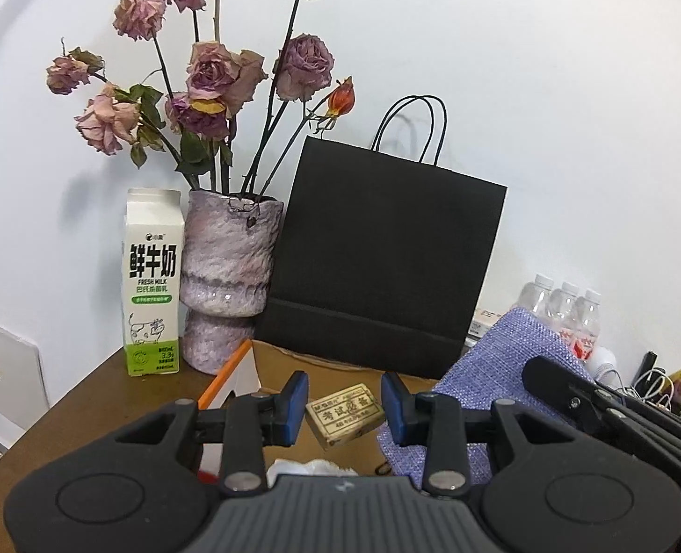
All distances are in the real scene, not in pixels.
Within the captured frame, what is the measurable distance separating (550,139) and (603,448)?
57.8cm

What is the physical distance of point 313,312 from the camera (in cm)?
42.5

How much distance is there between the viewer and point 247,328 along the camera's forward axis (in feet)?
1.488

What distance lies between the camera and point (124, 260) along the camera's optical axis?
0.346 m

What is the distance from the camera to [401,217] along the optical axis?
15.86 inches

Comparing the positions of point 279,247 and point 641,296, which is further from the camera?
point 641,296

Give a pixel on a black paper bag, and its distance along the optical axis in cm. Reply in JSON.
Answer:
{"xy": [385, 272], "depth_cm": 41.5}

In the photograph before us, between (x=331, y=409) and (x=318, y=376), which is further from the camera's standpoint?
(x=318, y=376)

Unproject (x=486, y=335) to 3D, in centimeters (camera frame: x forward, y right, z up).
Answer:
(19.4, 8.7, -3.5)

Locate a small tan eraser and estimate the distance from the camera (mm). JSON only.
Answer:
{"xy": [346, 415], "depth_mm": 132}

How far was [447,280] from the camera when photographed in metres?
0.408

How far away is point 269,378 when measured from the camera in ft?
1.408

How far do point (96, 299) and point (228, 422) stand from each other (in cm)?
63.1

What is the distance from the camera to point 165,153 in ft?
1.611

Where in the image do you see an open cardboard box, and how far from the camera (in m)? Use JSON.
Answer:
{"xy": [273, 366], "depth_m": 0.426}

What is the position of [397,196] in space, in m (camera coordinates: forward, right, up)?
(0.399, 0.067, 0.094)

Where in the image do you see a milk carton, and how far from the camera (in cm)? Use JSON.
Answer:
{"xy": [154, 282], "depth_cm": 37.5}

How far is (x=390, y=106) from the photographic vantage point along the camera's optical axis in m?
0.475

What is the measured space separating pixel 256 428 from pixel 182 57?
0.599 metres

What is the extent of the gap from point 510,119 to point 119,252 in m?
0.691

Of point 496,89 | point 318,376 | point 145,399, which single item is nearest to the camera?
point 145,399
